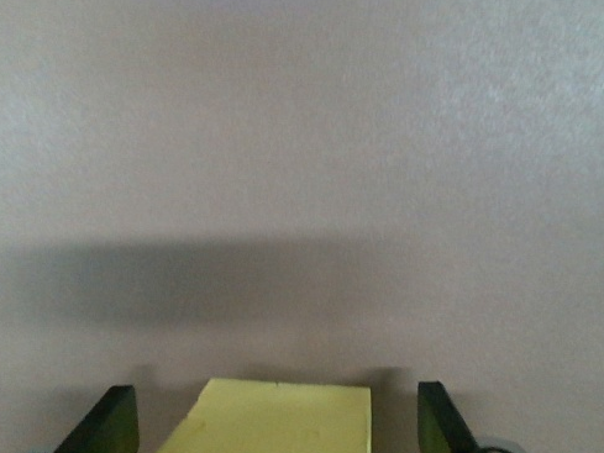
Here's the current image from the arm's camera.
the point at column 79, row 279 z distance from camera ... 18.1 centimetres
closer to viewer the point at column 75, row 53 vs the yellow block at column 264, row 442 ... the yellow block at column 264, row 442
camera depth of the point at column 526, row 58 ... 15.0 centimetres
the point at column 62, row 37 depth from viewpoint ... 17.4 centimetres
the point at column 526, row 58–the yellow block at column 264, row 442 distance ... 14.2 centimetres
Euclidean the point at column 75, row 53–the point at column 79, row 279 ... 8.3 centimetres
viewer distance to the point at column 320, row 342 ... 16.9 centimetres
